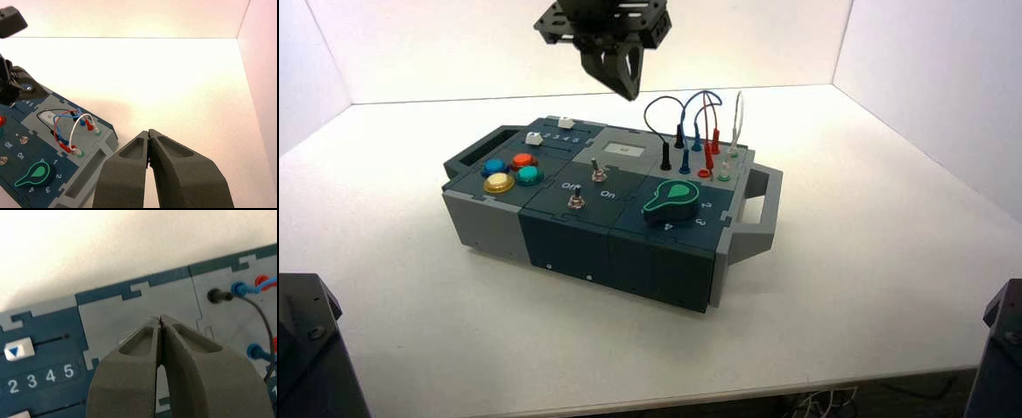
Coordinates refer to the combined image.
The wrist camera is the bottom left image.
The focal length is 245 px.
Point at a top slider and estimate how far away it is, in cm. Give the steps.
Location: (18, 351)
Opposite edges: (4, 353), (32, 345)
Size in the image = sqrt((32 - 4)^2 + (353 - 345)^2) = 29 px
Physical size ≈ 2.2 cm
Distance = focal length * physical size / size in the image = 245 * 2.2 / 29 = 18.6 cm
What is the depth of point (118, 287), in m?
0.20
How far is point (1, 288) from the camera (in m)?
0.28
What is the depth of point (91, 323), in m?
0.20
